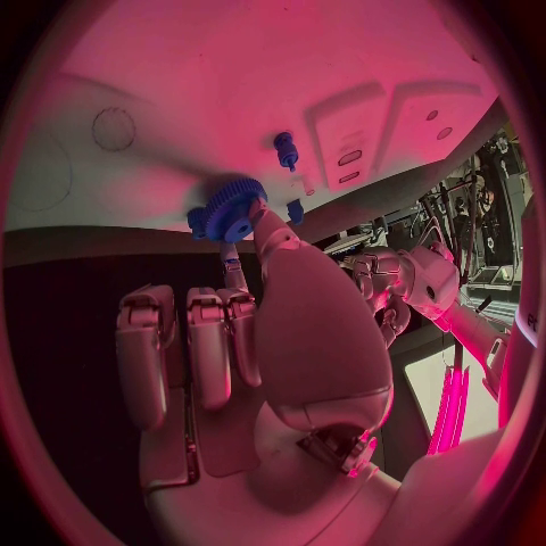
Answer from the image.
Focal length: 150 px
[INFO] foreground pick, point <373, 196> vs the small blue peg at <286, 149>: small blue peg at <286, 149>
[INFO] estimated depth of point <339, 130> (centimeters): 8.1
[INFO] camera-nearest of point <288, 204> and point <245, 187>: point <245, 187>
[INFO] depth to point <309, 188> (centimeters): 14.1
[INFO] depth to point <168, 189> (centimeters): 9.4
